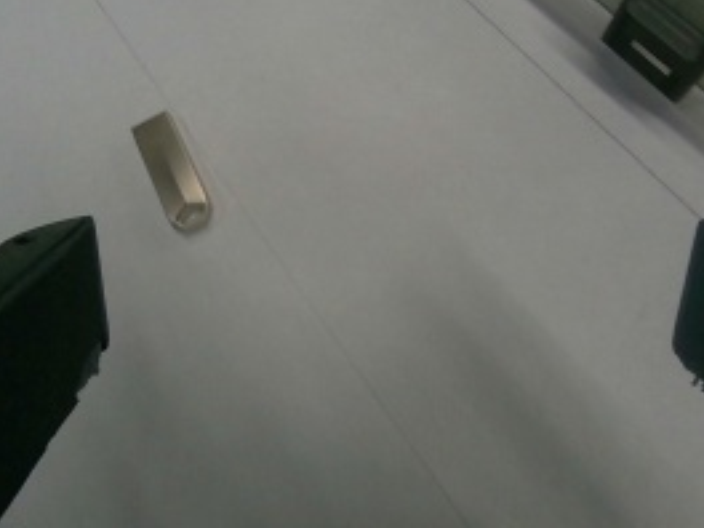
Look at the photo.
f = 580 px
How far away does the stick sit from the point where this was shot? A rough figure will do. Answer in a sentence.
Its depth is about 7 inches.

